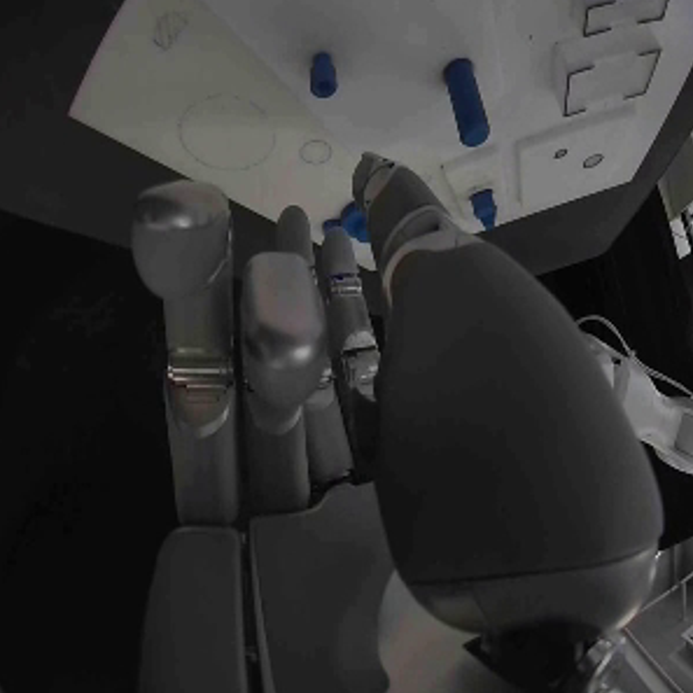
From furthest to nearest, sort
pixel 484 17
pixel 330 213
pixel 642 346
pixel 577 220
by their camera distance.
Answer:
pixel 642 346
pixel 577 220
pixel 330 213
pixel 484 17

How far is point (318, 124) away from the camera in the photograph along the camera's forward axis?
0.591ft

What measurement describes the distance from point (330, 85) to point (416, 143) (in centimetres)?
10.5

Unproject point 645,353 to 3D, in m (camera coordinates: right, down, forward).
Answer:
(1.308, 0.072, 0.979)

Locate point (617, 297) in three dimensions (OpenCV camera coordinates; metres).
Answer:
(1.198, -0.144, 1.046)

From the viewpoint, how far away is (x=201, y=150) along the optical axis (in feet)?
0.610

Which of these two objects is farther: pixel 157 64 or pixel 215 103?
pixel 215 103

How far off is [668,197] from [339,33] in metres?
1.700

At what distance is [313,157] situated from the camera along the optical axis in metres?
0.210

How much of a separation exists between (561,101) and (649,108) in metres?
0.119

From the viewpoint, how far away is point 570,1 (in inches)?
3.63

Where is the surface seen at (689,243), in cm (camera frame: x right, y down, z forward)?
(153.5, -32.6, 81.7)

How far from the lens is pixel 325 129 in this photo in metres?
0.185

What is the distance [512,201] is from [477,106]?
21.3 centimetres

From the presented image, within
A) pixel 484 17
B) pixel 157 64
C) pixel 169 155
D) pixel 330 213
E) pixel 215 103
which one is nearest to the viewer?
pixel 484 17

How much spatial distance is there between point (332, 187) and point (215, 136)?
103 mm

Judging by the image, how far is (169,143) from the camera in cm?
17.4

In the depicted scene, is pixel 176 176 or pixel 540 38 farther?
pixel 176 176

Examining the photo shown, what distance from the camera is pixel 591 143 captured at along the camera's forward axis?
0.623 ft

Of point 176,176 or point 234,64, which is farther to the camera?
point 176,176

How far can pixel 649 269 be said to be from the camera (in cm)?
95.0

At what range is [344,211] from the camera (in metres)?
0.279
